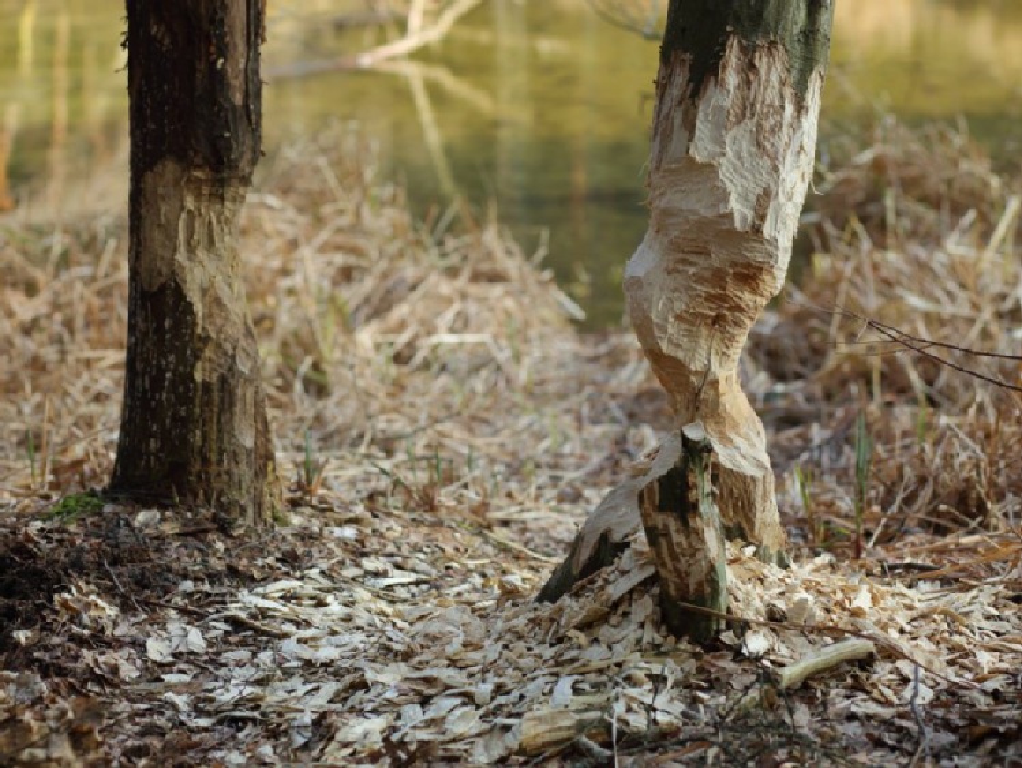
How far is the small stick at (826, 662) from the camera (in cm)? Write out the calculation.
Edges: (778, 680), (872, 641)
Physical size ≈ 18.3 cm
Size in pixels = √((872 - 778)² + (680 - 641)²) = 102 px
Focal length ≈ 1320 px
Distance = focal length · physical size / size in pixels = 1320 · 18.3 / 102 = 236.8 cm
